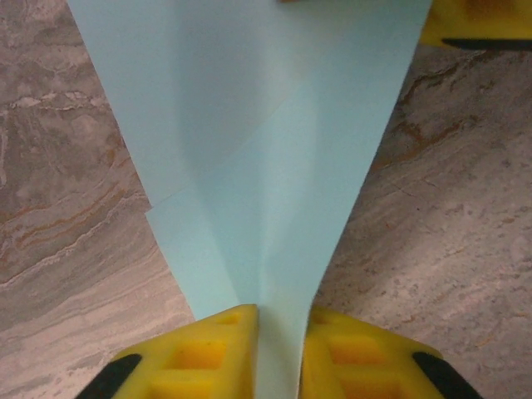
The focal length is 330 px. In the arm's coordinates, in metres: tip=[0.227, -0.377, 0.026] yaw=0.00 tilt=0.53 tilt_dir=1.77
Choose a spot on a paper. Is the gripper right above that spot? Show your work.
Paper: pixel (266, 166)
Where the gripper would land: (274, 322)
Error right in the image ≈ -0.003 m
Error up in the image ≈ 0.046 m
Image right, in the arm's axes = (cos(yaw), sin(yaw)) = (cos(0.00), sin(0.00)) = (1.000, 0.000)
Image up, in the arm's axes = (-sin(yaw), cos(yaw)) = (0.000, 1.000)
Move = error right × image right + error up × image up = -0.003 × (1.000, 0.000) + 0.046 × (0.000, 1.000) = (-0.003, 0.046) m
Goal = tip + move = (0.227, -0.377) + (-0.003, 0.046) = (0.224, -0.331) m
Length of the move = √((-0.003)² + 0.046²) = 0.046 m
Lined up (within 0.02 m)? 0.046 ≥ 0.02, so no
